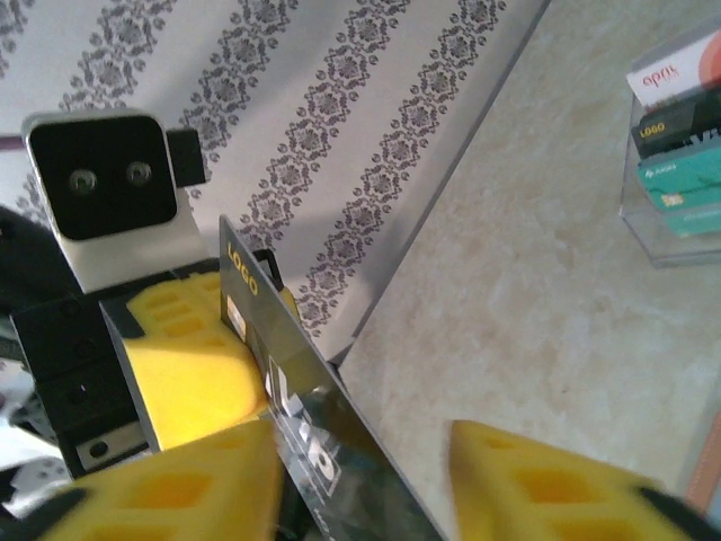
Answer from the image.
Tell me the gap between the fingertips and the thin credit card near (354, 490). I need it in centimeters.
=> 1.2cm
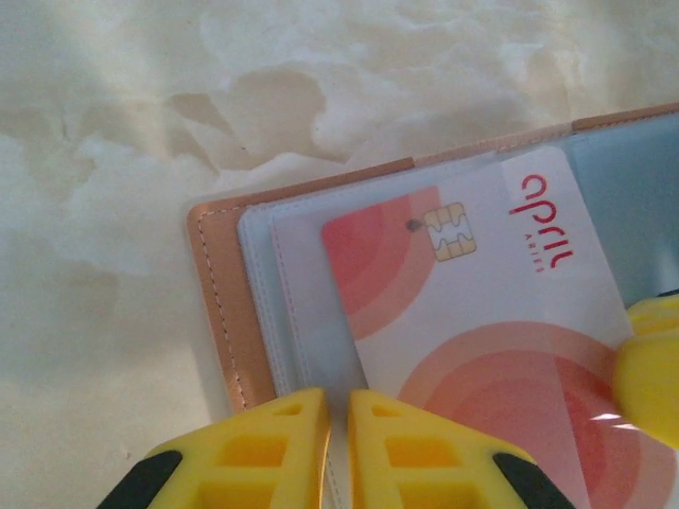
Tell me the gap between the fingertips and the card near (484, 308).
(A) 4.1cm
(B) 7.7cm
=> A
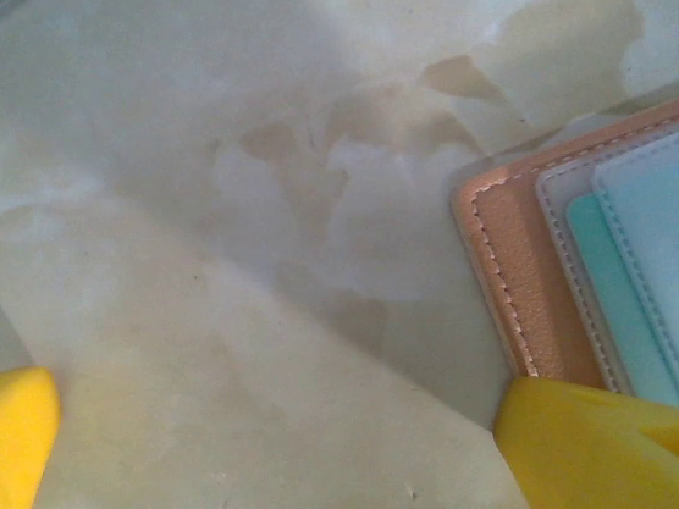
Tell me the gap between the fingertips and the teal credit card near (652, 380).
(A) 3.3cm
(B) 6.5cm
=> B
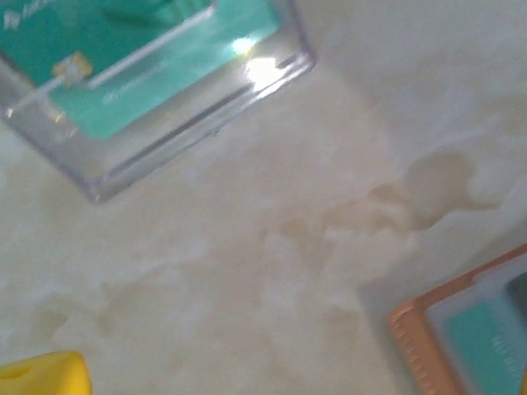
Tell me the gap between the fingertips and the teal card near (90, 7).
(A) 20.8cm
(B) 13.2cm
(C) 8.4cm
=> B
